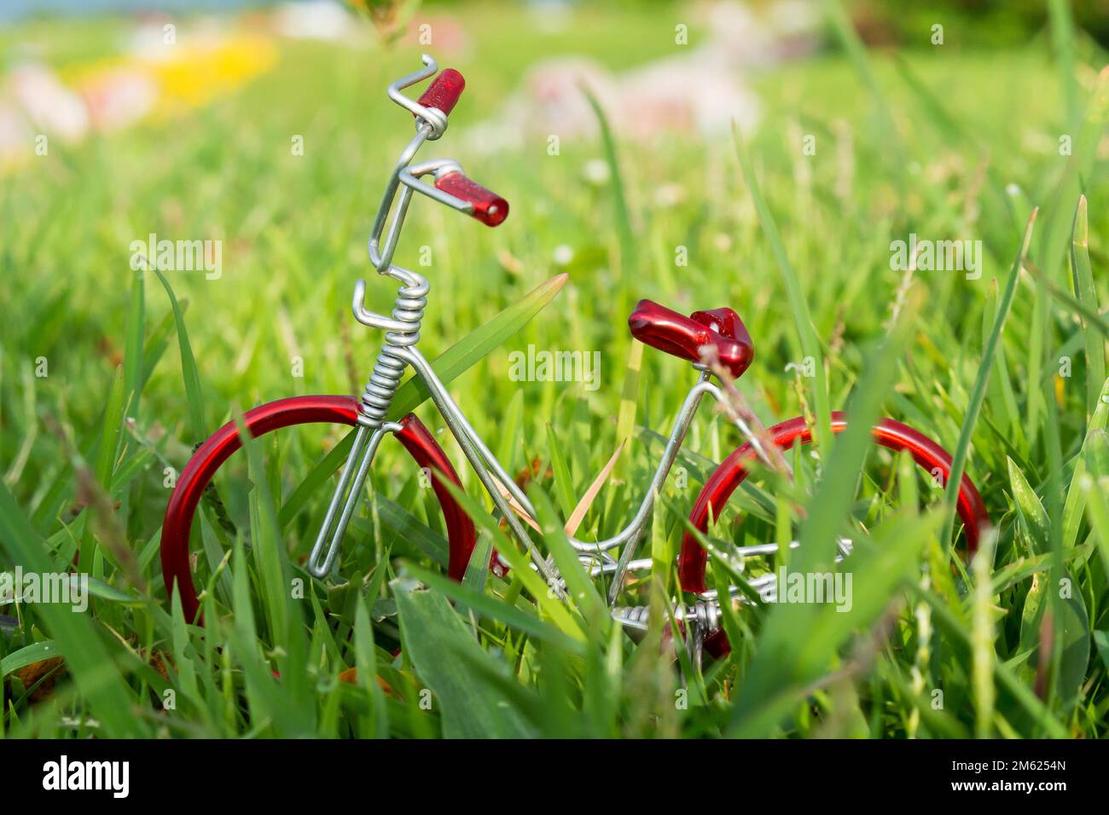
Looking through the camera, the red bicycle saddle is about 9.4 inches away.
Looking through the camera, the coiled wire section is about 9.4 inches away.
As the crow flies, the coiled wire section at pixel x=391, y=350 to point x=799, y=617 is 3.1 inches.
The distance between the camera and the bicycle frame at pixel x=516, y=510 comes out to 9.8 inches.
